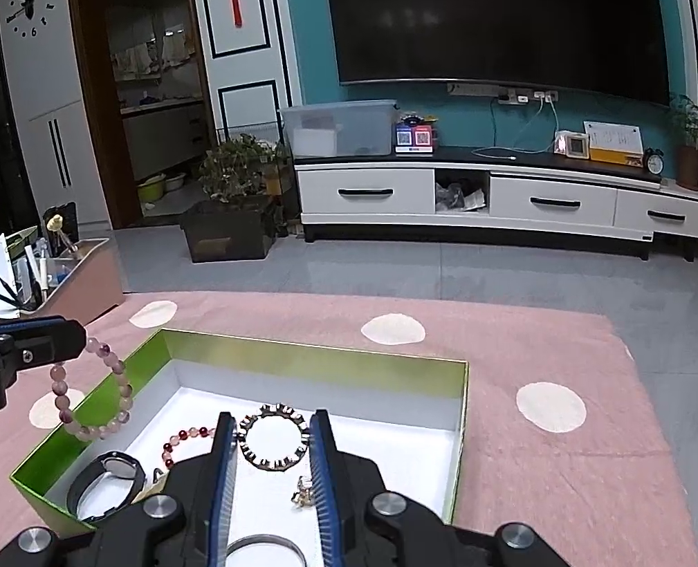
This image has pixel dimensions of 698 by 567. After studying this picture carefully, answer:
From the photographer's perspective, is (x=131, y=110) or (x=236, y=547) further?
(x=131, y=110)

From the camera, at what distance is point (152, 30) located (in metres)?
3.392

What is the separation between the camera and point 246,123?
6.810 feet

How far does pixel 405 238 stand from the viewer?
6.352ft

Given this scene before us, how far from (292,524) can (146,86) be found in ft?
14.209

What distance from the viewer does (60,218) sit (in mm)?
444

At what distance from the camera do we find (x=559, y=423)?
334 mm

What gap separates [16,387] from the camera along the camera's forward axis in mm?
400

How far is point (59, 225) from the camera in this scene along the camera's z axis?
450mm

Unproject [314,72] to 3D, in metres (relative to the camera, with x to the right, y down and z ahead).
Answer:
(-0.134, -1.042, 1.923)

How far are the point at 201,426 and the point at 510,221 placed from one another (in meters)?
1.688

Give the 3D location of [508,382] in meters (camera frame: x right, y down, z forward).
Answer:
(0.160, 0.093, 0.392)

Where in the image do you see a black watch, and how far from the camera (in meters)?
(111,483), 0.282 meters

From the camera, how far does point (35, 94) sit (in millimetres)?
2158

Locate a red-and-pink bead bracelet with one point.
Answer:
[182,443]

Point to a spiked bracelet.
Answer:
(273, 438)

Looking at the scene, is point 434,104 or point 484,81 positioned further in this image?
point 434,104

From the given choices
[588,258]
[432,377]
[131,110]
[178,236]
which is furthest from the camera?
[131,110]

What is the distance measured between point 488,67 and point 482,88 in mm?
121

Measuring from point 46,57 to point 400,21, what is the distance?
7.444 ft
